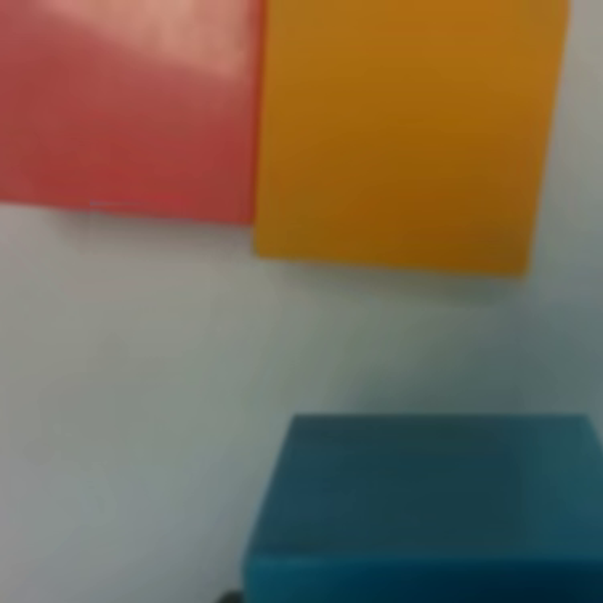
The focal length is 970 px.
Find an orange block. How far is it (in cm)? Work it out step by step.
Pixel: (403, 140)
Endpoints: (262, 122), (545, 137)
Apparent size = √((545 − 262)² + (137 − 122)²) = 283 px
Real size ≈ 4.2 cm
Depth = focal length × real size / apparent size = 970 × 4.2 / 283 = 14.4 cm
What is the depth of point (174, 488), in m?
0.189
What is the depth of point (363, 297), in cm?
18.4
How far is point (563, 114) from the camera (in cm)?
17.9
